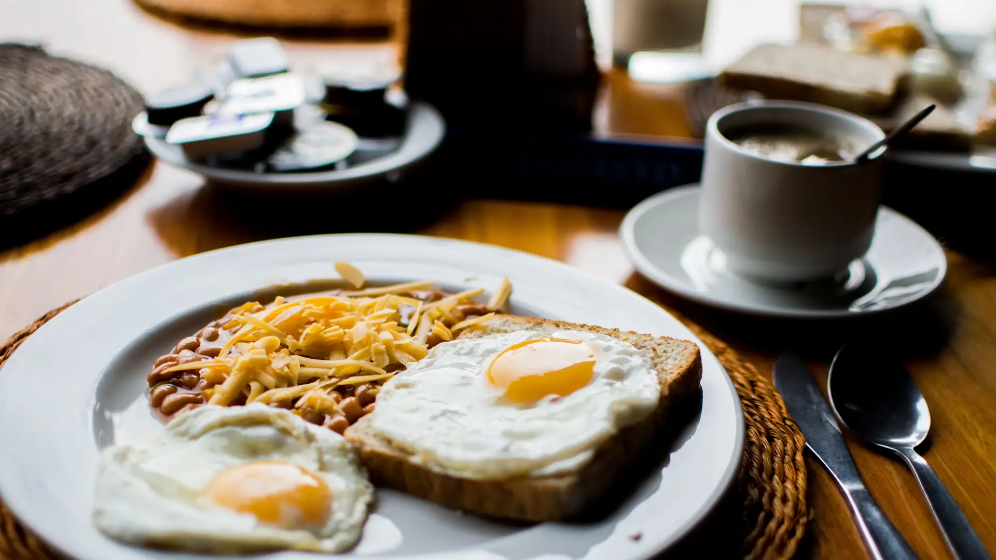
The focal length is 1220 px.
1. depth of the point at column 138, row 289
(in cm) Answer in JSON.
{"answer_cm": 49}
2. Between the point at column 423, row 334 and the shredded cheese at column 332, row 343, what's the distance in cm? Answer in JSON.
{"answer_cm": 4}
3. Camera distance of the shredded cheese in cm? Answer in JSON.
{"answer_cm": 47}
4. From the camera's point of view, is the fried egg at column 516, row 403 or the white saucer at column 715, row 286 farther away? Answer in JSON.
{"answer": "white saucer"}
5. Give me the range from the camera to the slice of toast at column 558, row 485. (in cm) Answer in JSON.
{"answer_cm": 39}
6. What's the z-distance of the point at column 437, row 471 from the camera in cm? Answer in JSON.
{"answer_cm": 40}
